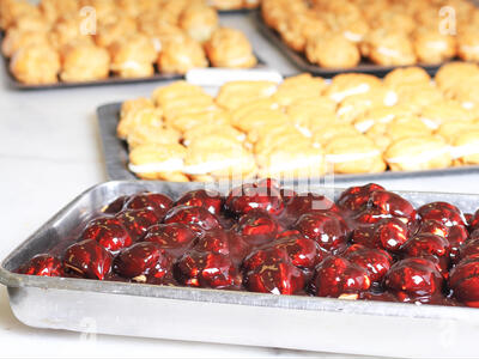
Measured end to end, the cream puff @ column 332, row 52 is approximately 0.06 meters.
The glazed cream puff @ column 218, row 158 and the cream puff @ column 332, row 52 are 0.32 meters apart.
